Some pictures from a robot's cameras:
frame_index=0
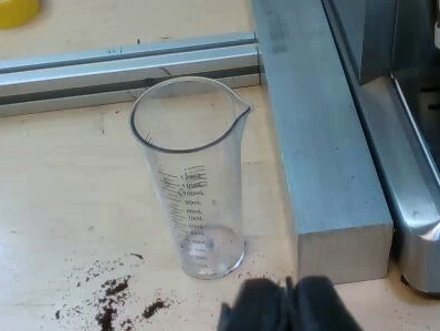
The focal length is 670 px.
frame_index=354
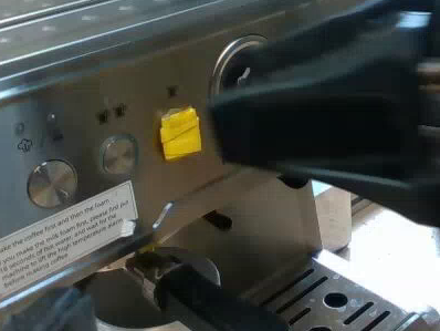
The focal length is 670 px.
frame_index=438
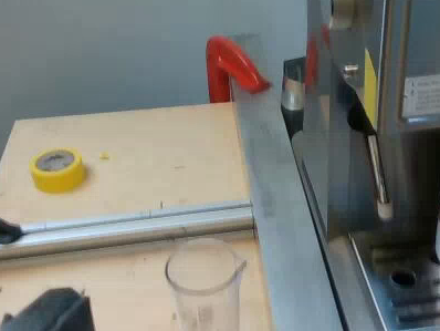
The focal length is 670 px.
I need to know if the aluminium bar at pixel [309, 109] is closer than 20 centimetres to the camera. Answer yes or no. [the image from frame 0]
No.
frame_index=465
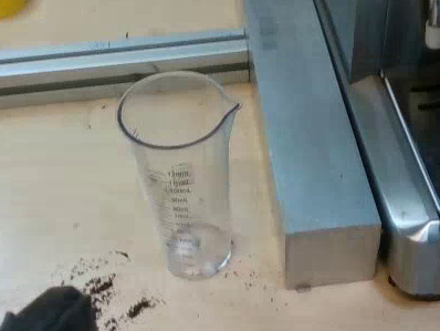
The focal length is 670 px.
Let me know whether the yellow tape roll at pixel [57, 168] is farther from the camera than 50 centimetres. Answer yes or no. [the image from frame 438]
Yes.
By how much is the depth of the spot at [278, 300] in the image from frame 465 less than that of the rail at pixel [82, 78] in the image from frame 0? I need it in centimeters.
12 centimetres.
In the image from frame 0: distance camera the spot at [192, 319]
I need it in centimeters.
Around 37 centimetres.
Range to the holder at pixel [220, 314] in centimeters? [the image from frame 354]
Around 30 centimetres.
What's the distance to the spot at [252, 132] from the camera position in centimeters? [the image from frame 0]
Around 47 centimetres.
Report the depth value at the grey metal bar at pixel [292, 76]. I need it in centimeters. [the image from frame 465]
Around 42 centimetres.
